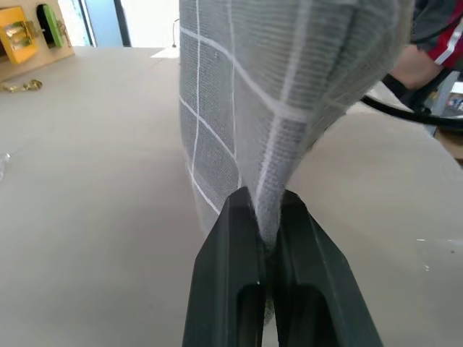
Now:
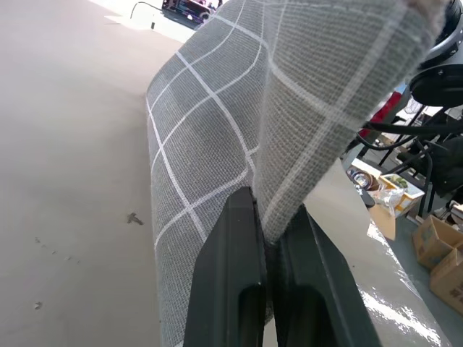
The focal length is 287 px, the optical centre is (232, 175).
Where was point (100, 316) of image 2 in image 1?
out of view
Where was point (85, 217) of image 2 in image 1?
[175, 272]
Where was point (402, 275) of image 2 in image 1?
out of view
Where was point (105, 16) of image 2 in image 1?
[151, 56]
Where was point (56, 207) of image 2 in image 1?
[152, 268]
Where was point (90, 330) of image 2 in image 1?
out of view
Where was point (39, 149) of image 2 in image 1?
[129, 218]
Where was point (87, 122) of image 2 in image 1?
[159, 177]
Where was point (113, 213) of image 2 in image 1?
hidden
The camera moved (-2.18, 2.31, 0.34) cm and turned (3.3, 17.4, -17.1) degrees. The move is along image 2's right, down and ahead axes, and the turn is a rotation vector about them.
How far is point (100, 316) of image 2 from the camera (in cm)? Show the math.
In image 1: out of view, so can't triangulate
Depth by eye ≈ 9.6 cm
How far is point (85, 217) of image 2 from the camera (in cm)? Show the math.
In image 1: (175, 272)
Lens distortion: small
With the camera's turn undone = (175, 272) rotated by (-3.3, -17.4, 17.1) degrees = (39, 266)
Parallax in y = 266 − 217 = 49 px
Pixels from centre = 266 − 175 = 91 px
Depth = (focal length × move down − pixels from centre × move ahead) / parallax = (287 × 2.31 − 91 × 0.34) / 49 = (662.97 − 30.94) / 49 = 632.03 / 49 = 12.9 cm
